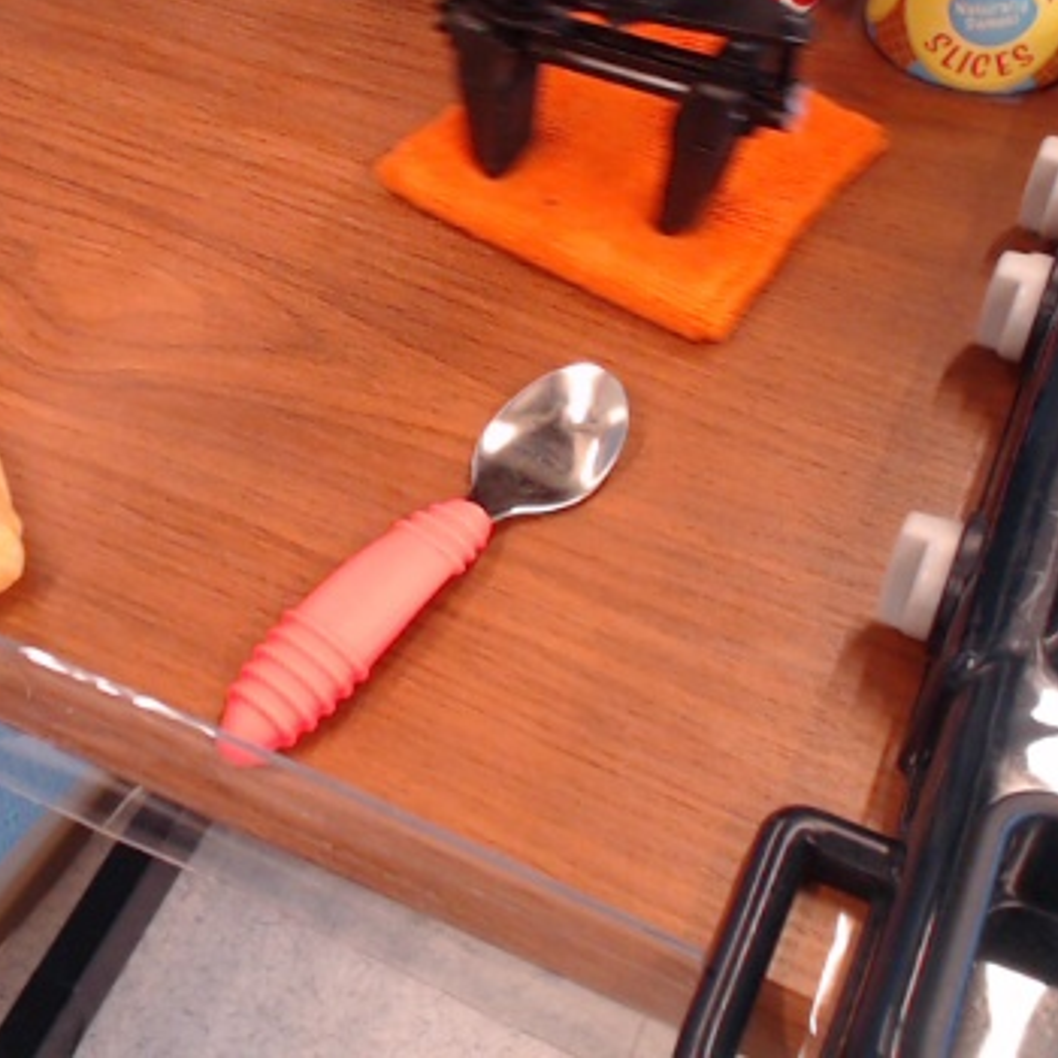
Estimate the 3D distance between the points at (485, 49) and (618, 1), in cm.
4.3
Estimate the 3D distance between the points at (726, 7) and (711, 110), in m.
0.026
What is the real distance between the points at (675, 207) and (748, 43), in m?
0.048
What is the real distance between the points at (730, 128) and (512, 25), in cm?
6.6
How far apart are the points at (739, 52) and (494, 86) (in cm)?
6.8
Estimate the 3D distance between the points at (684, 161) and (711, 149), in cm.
0.9
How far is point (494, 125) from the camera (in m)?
0.509
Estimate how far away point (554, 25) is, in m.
0.493
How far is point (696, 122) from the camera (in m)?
0.472
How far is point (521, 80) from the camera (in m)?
0.513
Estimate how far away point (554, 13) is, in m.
0.498
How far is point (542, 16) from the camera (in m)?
0.497
